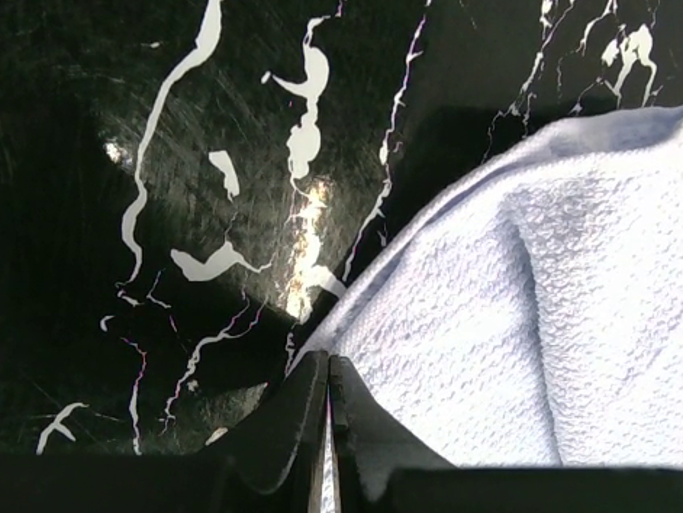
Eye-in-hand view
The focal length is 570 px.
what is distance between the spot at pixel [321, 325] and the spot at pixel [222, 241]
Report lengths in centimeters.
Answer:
3.6
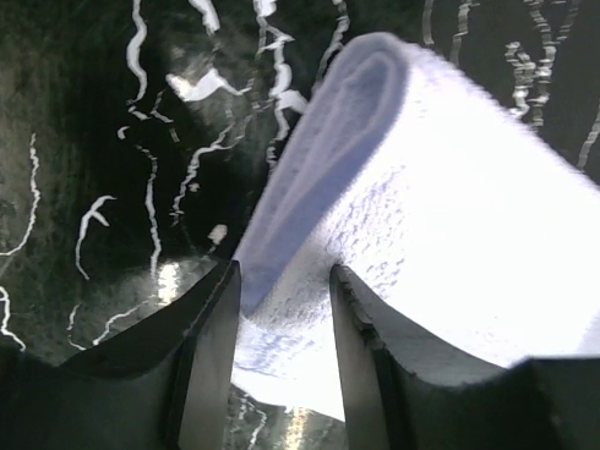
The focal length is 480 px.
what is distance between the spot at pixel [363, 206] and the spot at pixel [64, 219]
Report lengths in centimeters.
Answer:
8.7
